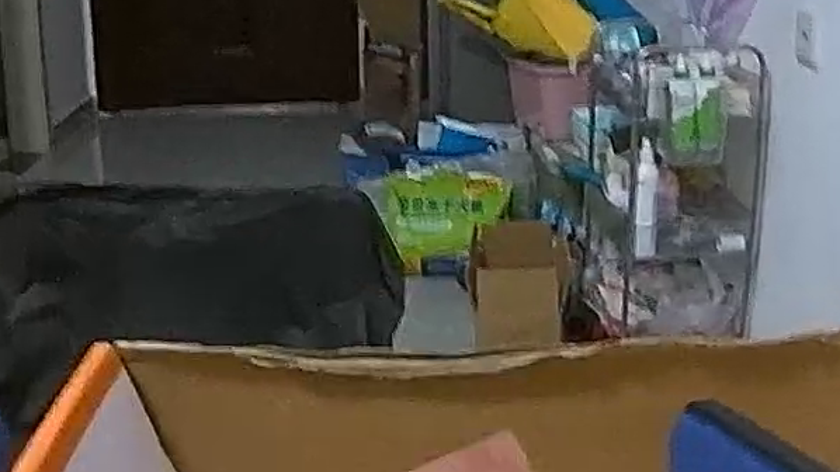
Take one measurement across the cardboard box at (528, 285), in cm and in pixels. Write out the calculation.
True span ≈ 17.7 cm
Endpoints: (469, 285), (563, 285)
Span in pixels = 563 − 469 = 94 px
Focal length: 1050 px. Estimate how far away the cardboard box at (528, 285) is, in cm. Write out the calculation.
Distance = focal length × true span ÷ span in pixels = 1050 × 17.7 ÷ 94 = 197.7 cm
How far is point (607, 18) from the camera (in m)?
2.314
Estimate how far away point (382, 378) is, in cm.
30.8
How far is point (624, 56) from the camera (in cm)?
208.2
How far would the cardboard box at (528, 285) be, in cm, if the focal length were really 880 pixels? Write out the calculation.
Distance = focal length × true span ÷ span in pixels = 880 × 17.7 ÷ 94 = 165.7 cm
